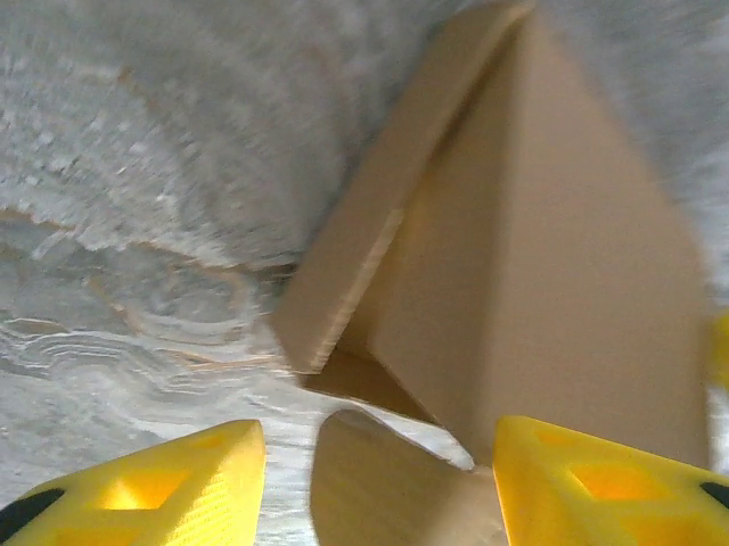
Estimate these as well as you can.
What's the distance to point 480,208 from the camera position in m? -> That's 0.128 m.
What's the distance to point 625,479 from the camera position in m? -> That's 0.069 m.
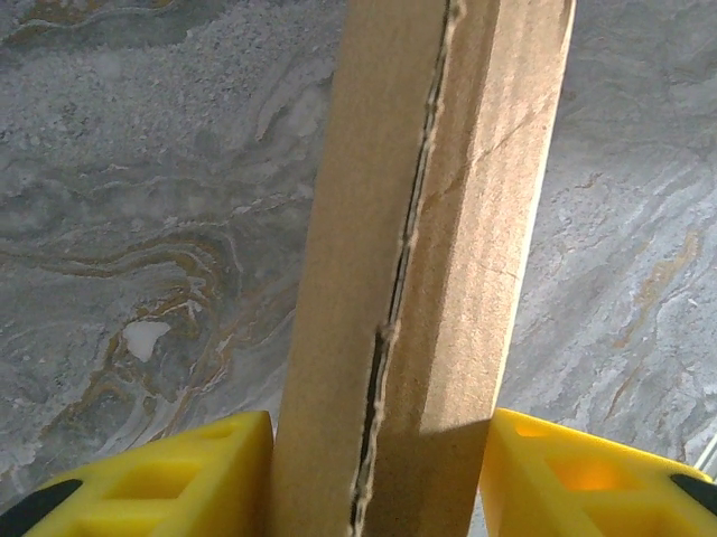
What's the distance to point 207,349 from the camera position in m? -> That's 0.214 m.
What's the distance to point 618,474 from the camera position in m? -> That's 0.065 m.
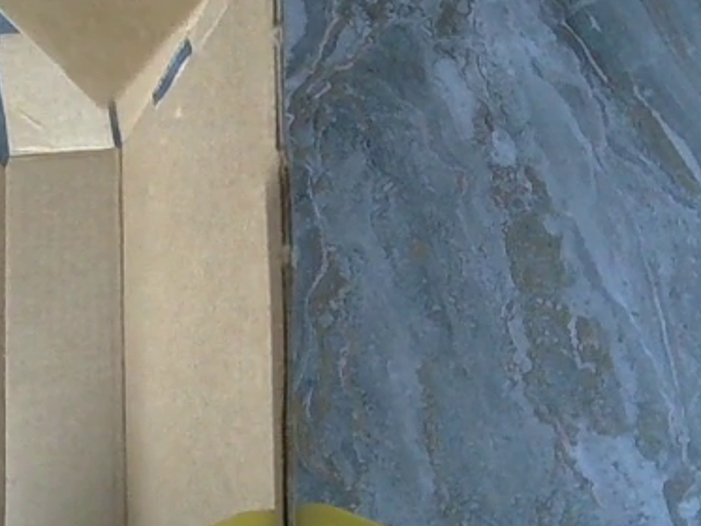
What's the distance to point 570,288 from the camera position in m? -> That's 0.323 m.
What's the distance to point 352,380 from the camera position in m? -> That's 0.283 m.
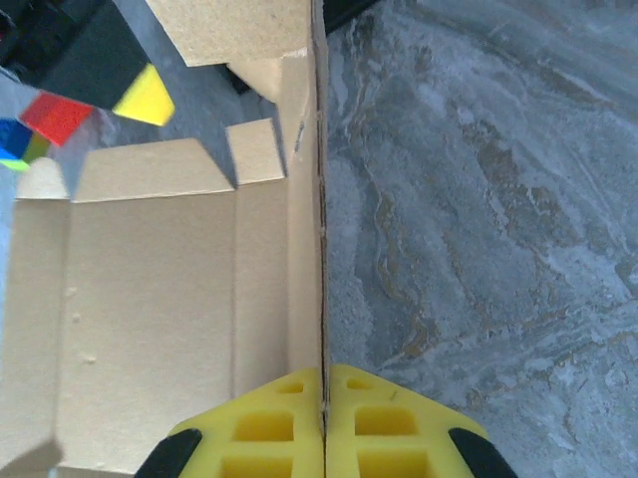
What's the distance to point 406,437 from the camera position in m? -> That's 0.061 m.
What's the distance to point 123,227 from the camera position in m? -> That's 0.248 m.
